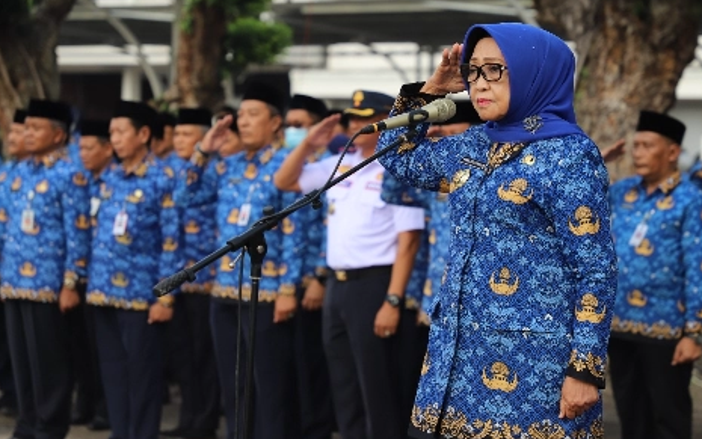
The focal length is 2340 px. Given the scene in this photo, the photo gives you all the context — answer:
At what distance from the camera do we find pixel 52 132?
47.8 ft

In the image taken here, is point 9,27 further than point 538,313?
Yes

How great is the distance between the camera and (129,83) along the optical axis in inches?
2075

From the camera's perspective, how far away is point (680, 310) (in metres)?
12.2

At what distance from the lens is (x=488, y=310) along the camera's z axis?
23.6ft

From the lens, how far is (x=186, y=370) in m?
16.1

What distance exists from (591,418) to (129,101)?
23.9 ft

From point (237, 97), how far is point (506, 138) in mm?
27635

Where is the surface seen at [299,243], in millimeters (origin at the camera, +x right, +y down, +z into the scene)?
(-286, 134, 13007)

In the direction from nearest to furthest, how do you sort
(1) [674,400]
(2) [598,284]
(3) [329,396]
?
(2) [598,284]
(1) [674,400]
(3) [329,396]

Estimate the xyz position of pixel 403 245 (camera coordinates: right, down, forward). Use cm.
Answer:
(28, 14, 1237)

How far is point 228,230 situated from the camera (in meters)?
13.2

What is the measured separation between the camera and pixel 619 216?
42.2 feet

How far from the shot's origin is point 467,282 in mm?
7272

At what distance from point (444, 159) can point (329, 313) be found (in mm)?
5177

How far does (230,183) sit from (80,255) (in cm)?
132

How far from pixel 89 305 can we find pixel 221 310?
2.36m

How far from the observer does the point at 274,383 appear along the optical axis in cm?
1284

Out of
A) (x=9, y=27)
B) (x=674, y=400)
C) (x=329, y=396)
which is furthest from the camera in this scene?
(x=9, y=27)

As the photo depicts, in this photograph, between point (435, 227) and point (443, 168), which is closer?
point (443, 168)

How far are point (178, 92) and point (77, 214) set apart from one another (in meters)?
10.4

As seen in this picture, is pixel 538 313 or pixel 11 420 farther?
pixel 11 420

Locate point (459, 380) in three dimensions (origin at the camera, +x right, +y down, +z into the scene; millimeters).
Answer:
(337, 501, 7255)
